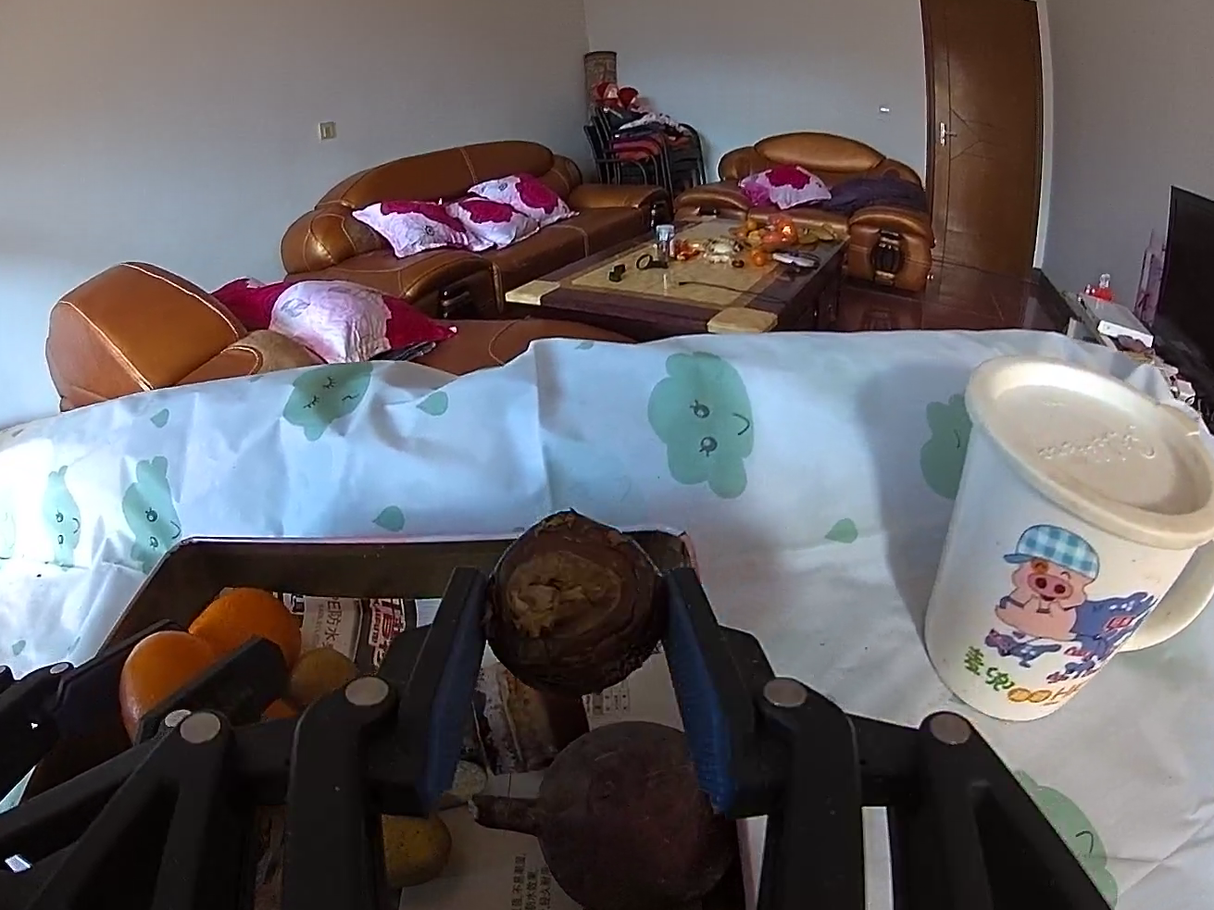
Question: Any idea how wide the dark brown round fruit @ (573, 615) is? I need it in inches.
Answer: About 1.4 inches.

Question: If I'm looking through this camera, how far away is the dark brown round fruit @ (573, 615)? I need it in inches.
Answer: About 4.1 inches from the camera.

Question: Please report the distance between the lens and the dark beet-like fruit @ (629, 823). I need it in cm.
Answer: I'd estimate 9.4 centimetres.

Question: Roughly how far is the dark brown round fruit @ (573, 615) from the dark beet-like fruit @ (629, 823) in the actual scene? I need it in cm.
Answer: About 4.6 centimetres, straight-line.

